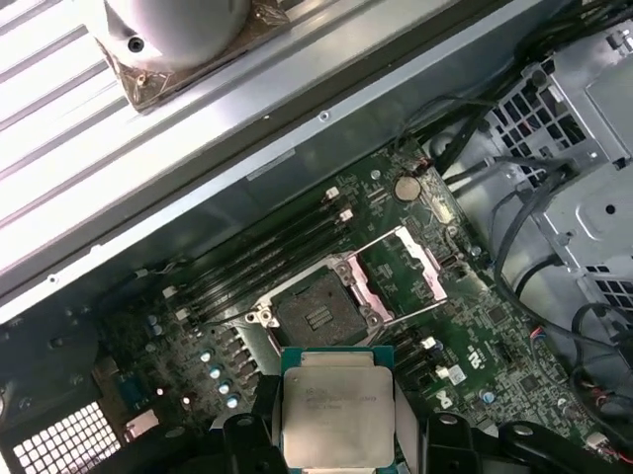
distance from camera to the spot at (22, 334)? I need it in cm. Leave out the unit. 20.9
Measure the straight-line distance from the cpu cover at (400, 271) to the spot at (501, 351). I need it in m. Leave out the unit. 0.101
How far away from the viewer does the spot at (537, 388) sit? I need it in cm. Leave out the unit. 30.5
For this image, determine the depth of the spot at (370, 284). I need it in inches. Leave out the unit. 12.3
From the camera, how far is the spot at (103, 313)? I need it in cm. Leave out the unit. 30.1
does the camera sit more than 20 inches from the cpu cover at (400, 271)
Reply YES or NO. NO
